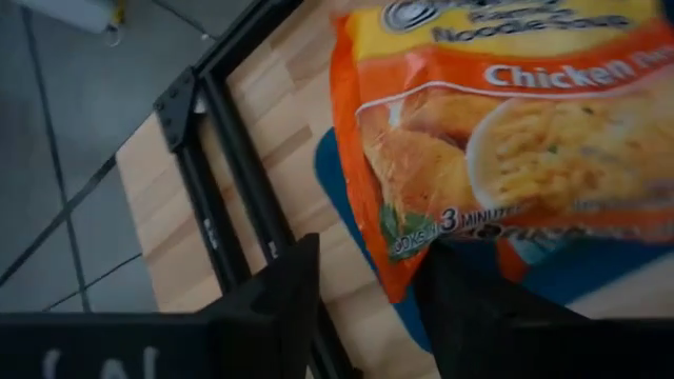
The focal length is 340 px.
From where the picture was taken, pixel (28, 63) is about two hundred thirty-six centimetres away.
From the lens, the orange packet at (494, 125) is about nine centimetres away.
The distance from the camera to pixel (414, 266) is nine centimetres.
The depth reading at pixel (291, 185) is twenty-six centimetres.
